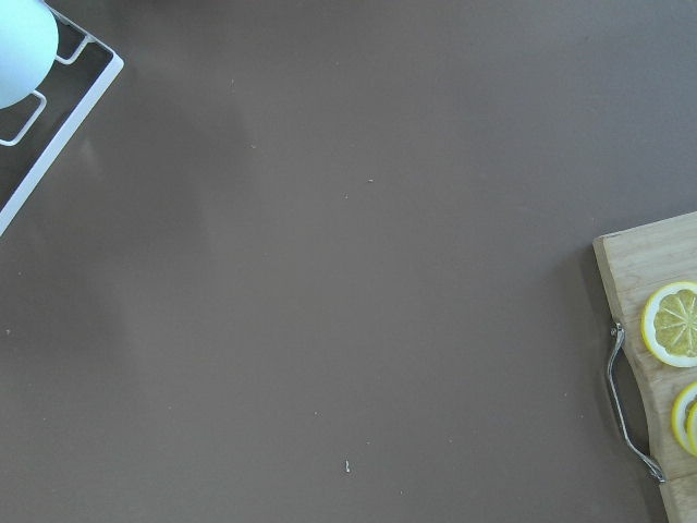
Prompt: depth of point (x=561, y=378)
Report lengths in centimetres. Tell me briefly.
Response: It's about 36.4 centimetres away.

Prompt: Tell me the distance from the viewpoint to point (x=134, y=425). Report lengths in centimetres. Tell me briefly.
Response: Roughly 36.0 centimetres.

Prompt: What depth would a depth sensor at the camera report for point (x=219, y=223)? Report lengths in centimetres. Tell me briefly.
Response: Around 36.9 centimetres.

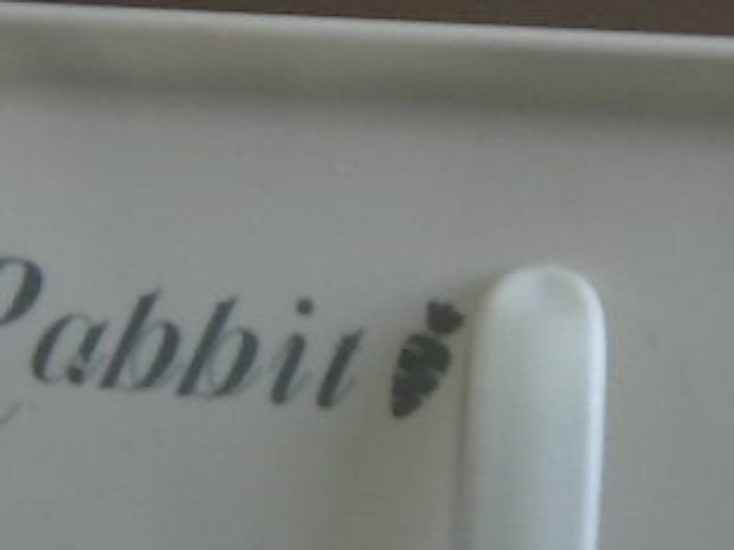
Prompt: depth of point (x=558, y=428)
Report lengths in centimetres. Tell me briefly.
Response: It's about 14.9 centimetres away.

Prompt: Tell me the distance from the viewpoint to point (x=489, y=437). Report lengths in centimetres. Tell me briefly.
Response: Roughly 15.1 centimetres.

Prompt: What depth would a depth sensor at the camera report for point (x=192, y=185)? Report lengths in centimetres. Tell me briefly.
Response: Around 15.8 centimetres.

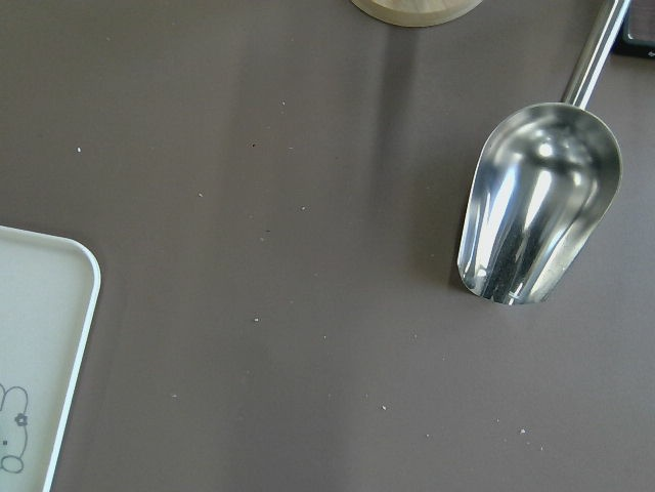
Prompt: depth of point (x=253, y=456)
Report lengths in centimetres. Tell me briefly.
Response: It's about 35.8 centimetres away.

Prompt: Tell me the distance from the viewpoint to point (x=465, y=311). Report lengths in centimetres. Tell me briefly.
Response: Roughly 36.5 centimetres.

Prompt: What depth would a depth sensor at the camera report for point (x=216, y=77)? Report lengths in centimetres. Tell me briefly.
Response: Around 40.6 centimetres.

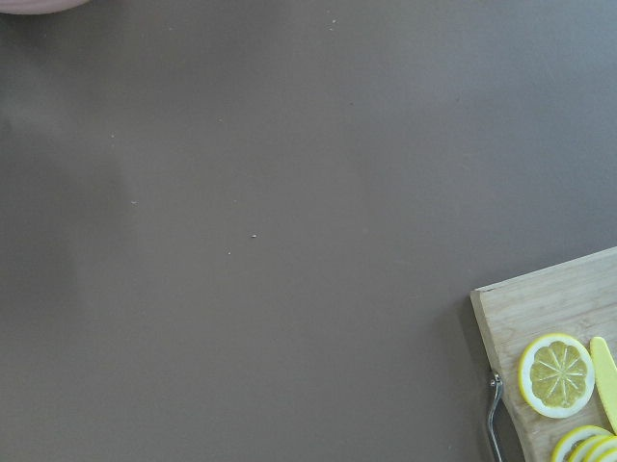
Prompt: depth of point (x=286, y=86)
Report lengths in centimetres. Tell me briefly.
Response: It's about 34.6 centimetres away.

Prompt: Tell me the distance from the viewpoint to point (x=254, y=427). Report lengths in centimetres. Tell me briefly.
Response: Roughly 31.1 centimetres.

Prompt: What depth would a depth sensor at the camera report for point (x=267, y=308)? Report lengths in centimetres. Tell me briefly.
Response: Around 32.3 centimetres.

